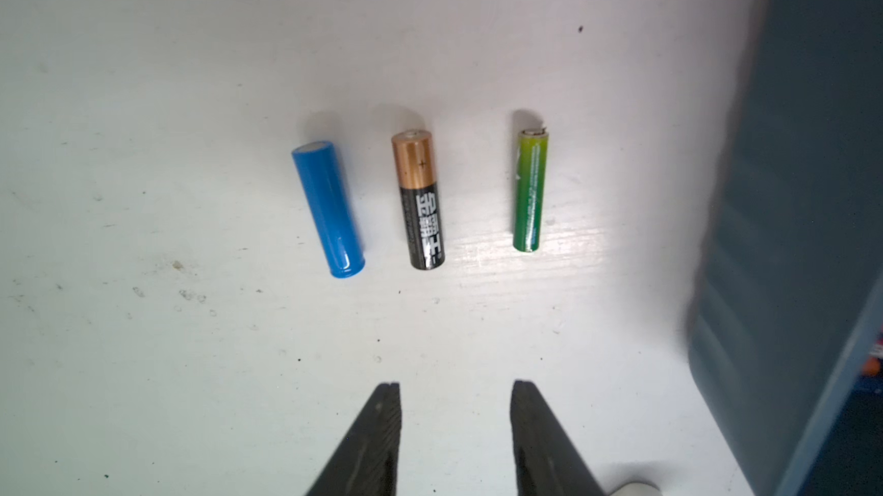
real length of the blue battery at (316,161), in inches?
around 1.9 inches
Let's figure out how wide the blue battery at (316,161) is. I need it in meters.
around 0.013 meters
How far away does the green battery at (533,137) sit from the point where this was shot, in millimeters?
around 112 millimeters
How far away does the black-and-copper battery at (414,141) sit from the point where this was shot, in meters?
around 0.111 meters
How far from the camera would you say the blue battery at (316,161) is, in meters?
around 0.115 meters
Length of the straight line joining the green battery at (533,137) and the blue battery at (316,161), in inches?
around 2.9 inches
